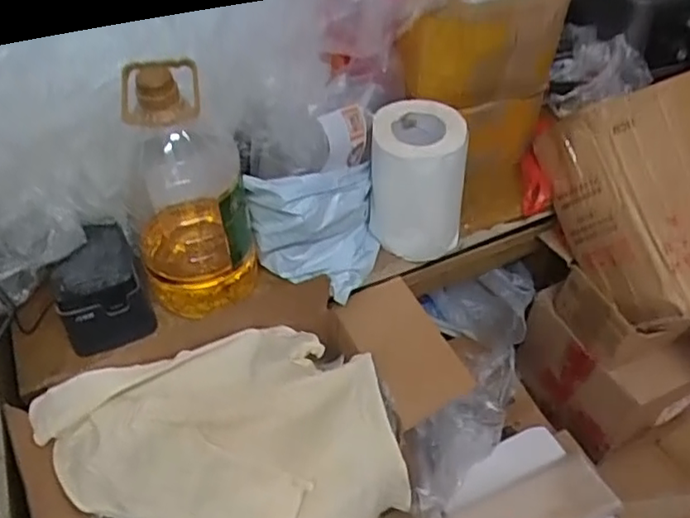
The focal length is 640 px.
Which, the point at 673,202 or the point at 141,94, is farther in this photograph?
the point at 673,202

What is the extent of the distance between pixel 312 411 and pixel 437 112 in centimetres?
43.4

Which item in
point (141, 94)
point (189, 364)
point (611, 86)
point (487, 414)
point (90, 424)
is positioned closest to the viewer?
point (141, 94)

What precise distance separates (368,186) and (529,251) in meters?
0.38

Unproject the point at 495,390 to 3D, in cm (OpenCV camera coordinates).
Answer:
(30.8, 27.1, 130.7)

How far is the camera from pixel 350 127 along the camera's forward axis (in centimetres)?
84.5

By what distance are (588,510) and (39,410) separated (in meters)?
0.90

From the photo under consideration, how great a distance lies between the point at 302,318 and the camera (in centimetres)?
98.7

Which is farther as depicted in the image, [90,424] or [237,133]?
[237,133]

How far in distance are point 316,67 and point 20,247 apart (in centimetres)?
43.4

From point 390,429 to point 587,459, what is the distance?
50.9 centimetres

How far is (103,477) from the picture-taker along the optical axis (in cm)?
75.0

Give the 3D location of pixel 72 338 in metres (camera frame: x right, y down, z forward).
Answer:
(-0.354, 0.103, 0.827)

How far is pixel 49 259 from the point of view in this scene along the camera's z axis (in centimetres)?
78.3

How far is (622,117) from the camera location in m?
0.87

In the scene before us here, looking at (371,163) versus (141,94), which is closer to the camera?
(141,94)

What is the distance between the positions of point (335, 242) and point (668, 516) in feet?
2.70

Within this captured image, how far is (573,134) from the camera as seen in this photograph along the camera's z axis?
91.4 centimetres

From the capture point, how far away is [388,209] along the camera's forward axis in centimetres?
93.8

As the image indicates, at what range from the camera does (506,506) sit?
1.08 m

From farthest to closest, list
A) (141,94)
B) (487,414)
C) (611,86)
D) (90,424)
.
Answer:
(487,414)
(611,86)
(90,424)
(141,94)

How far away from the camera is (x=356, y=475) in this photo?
0.83m

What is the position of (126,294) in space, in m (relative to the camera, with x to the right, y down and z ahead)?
(-0.284, 0.046, 0.829)
